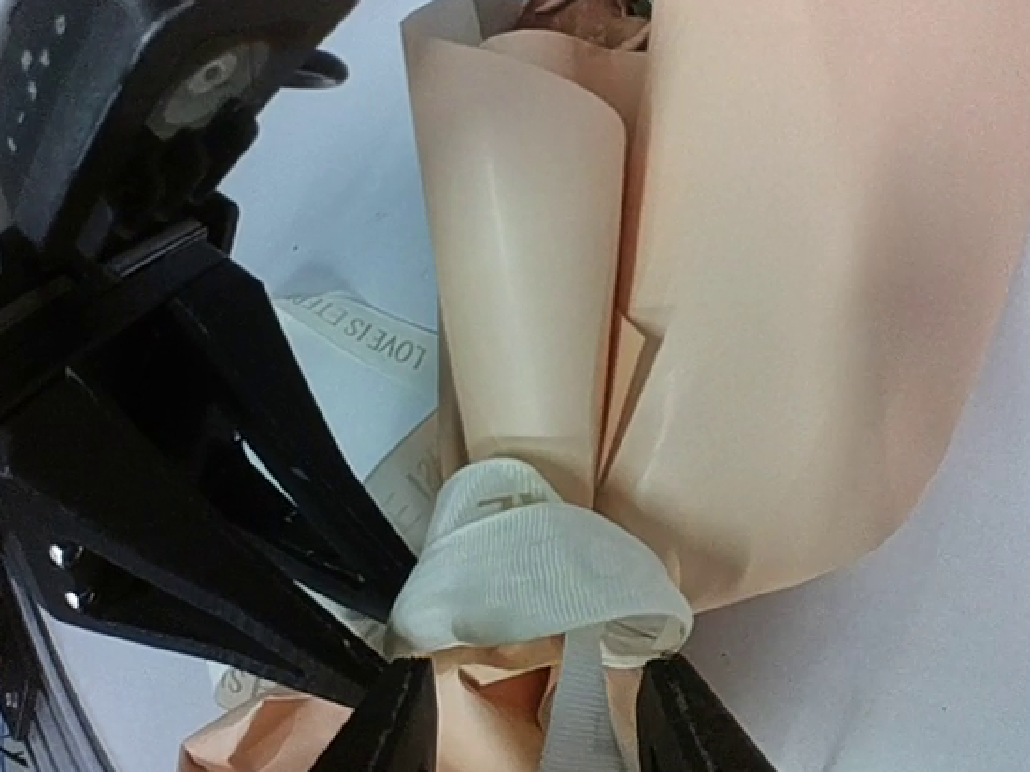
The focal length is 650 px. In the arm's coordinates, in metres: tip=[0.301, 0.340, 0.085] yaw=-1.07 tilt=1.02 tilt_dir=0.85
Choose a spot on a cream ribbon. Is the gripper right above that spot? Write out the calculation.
Cream ribbon: pixel (539, 567)
Going straight down, the gripper lands at: (548, 683)
Gap right in the picture ≈ 0.001 m
Gap up in the picture ≈ 0.019 m
Picture right, in the arm's axes = (cos(yaw), sin(yaw)) = (cos(-1.07), sin(-1.07)) = (0.480, -0.877)
Picture up, in the arm's axes = (-sin(yaw), cos(yaw)) = (0.877, 0.480)
Move = gap right × picture right + gap up × picture up = 0.001 × (0.480, -0.877) + 0.019 × (0.877, 0.480) = (0.017, 0.008) m
Goal = tip + move = (0.301, 0.340) + (0.017, 0.008) = (0.318, 0.348) m
Distance to move = √(0.017² + 0.008²) = 0.019 m
Lined up (within 0.02 m)? 0.019 < 0.02, so yes
